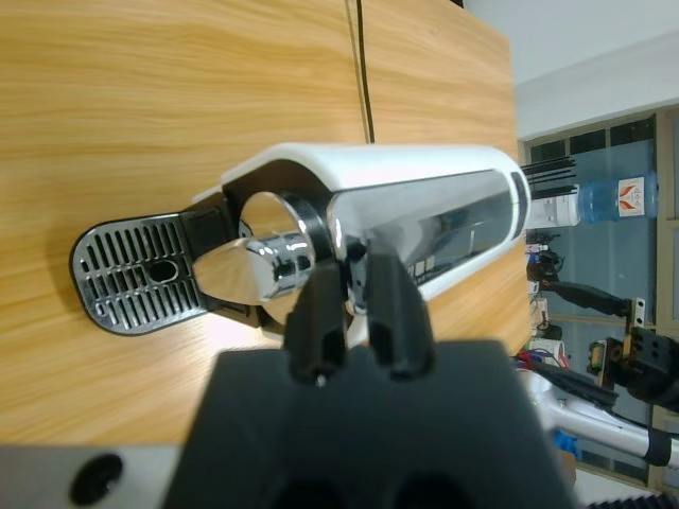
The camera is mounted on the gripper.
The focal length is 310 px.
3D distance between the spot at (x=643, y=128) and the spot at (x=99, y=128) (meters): 2.9
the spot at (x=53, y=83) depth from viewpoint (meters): 0.2
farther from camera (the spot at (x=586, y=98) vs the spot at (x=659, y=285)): spot at (x=659, y=285)
